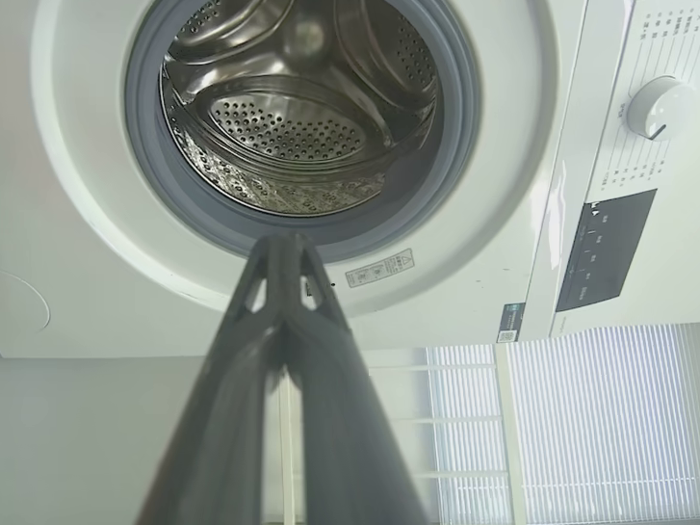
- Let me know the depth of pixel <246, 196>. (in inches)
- 21.5 inches
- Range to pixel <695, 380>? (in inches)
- 76.5 inches
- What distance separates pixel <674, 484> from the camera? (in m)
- 1.899 metres
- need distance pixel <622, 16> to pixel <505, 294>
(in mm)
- 307 millimetres
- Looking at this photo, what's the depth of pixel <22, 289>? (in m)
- 0.552 metres
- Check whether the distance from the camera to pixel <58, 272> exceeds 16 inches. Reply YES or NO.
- YES
